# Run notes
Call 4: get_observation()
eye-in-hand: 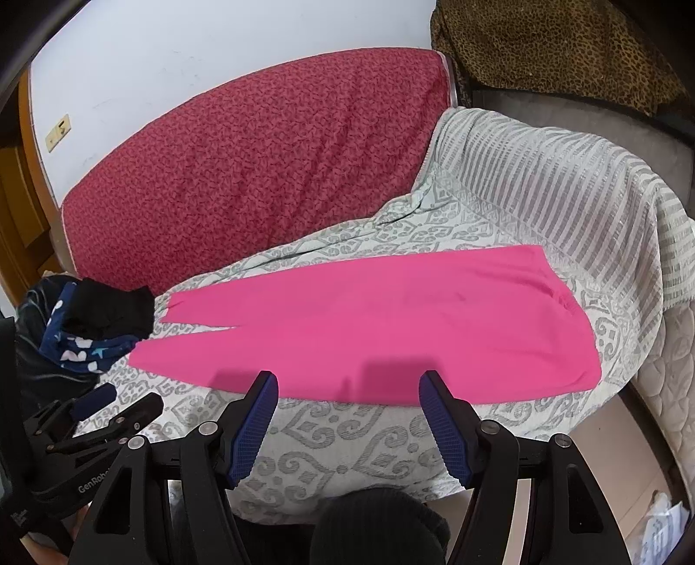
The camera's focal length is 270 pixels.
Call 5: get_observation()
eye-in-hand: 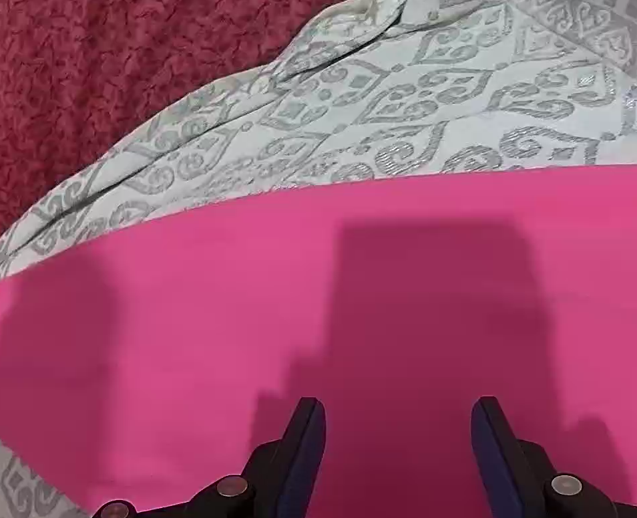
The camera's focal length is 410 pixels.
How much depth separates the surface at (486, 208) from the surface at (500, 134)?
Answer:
It's 0.048 m deeper.
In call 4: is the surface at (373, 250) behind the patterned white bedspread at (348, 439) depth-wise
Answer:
yep
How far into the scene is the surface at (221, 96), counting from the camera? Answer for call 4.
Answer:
Approximately 0.453 m.
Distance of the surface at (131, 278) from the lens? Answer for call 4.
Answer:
I'd estimate 0.579 m.
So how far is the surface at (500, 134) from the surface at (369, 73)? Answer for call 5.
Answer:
approx 0.151 m
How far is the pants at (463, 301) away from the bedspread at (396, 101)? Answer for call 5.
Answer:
Estimated: 0.193 m.
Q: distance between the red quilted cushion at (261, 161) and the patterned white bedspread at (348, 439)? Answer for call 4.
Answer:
Around 0.587 m, point to point.
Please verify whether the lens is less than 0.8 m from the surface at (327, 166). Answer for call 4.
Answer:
yep
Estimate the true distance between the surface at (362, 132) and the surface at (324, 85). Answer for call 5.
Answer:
My estimate is 0.091 m.
